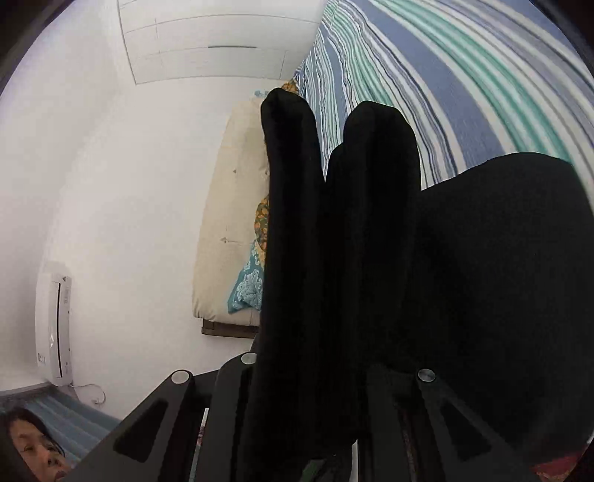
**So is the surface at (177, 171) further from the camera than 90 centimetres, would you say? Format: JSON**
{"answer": true}

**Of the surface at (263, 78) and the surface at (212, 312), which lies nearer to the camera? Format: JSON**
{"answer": "surface at (212, 312)"}

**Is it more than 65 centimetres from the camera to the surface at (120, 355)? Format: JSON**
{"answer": true}

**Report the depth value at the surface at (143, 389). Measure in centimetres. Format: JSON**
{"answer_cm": 98}

